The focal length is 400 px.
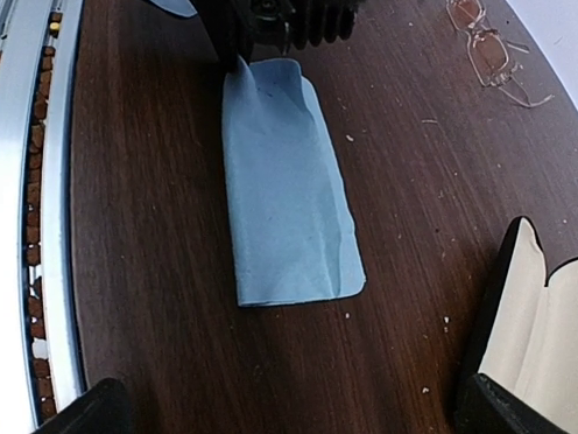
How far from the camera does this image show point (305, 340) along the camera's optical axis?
6.68 inches

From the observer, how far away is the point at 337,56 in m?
0.263

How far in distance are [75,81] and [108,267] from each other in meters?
0.097

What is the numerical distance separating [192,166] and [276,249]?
0.179ft

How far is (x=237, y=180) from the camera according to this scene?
0.609 ft

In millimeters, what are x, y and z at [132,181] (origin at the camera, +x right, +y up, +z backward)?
(-68, 15, -163)

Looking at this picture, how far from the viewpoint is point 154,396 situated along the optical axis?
0.133 meters

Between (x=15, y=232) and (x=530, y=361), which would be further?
(x=530, y=361)

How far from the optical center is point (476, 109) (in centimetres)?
32.8

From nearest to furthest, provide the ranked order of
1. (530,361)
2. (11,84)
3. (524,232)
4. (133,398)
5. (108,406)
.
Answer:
(108,406) < (133,398) < (11,84) < (530,361) < (524,232)

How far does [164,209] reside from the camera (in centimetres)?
16.5

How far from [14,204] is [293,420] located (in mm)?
146

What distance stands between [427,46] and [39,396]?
38.8 centimetres

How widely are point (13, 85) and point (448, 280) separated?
0.260 meters

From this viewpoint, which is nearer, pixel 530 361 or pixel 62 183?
pixel 62 183

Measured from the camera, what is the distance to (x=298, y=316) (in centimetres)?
17.3

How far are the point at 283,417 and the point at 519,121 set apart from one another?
0.380 meters

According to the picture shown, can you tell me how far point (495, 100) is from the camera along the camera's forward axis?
1.182ft

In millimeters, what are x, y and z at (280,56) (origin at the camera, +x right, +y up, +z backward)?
(-5, 99, -231)

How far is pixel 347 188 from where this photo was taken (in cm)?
21.6

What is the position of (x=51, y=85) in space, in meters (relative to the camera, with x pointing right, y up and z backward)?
(-0.116, 0.062, -0.161)

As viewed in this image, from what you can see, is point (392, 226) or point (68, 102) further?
point (392, 226)

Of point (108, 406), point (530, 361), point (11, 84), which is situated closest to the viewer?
point (108, 406)
